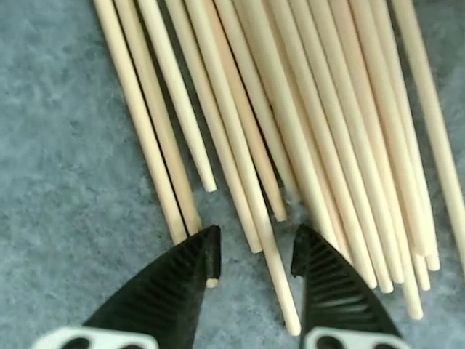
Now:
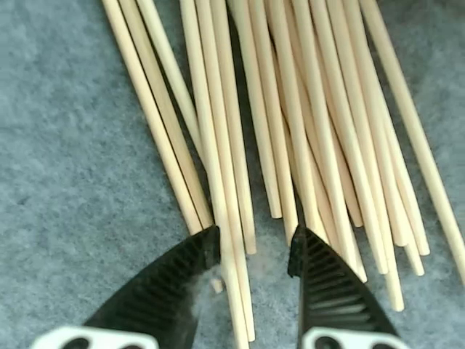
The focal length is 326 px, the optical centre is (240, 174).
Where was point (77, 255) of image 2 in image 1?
[42, 247]
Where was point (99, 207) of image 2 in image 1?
[69, 195]
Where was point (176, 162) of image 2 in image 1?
[158, 149]
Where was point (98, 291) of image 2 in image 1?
[66, 287]
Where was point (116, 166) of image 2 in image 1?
[89, 149]
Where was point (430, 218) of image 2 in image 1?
[444, 230]
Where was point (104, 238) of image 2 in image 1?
[74, 230]
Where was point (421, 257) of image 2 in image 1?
[430, 271]
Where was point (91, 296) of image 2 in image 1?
[58, 291]
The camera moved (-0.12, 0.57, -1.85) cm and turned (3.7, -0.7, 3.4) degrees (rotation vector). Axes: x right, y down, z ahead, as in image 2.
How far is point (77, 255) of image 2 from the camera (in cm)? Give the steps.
Match in image 1: (42, 247)
Lens distortion: small
Without the rotation = (42, 247) rotated by (-3.7, 0.7, -3.4) degrees = (49, 281)
Parallax in x = 49 − 77 = -28 px
Pixels from centre = 49 − 240 = -191 px
Depth = (focal length × move right − pixels from centre × move ahead) ÷ parallax = (326 × (-0.12) − (-191) × (-1.85)) ÷ (-28) = (-39.12 − 353.35) ÷ (-28) = -392.47 ÷ (-28) = 14.0 cm
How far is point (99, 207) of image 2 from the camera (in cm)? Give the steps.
Match in image 1: (69, 195)
Lens distortion: small
Without the rotation = (69, 195) rotated by (-3.7, 0.7, -3.4) degrees = (75, 226)
Parallax in x = 75 − 99 = -24 px
Pixels from centre = 75 − 240 = -165 px
Depth = (focal length × move right − pixels from centre × move ahead) ÷ parallax = (326 × (-0.12) − (-165) × (-1.85)) ÷ (-24) = (-39.12 − 305.25) ÷ (-24) = -344.37 ÷ (-24) = 14.3 cm
